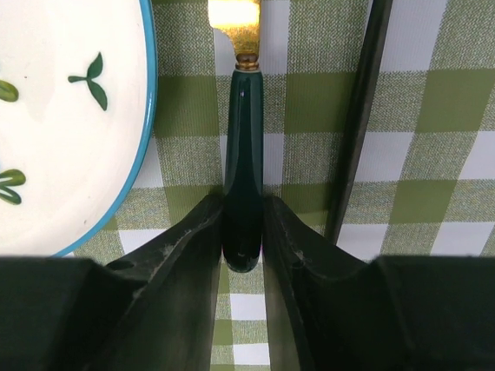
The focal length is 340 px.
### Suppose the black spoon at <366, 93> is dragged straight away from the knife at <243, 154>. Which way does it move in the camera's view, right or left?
Right.

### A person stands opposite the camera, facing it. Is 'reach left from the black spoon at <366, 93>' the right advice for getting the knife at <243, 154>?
No.

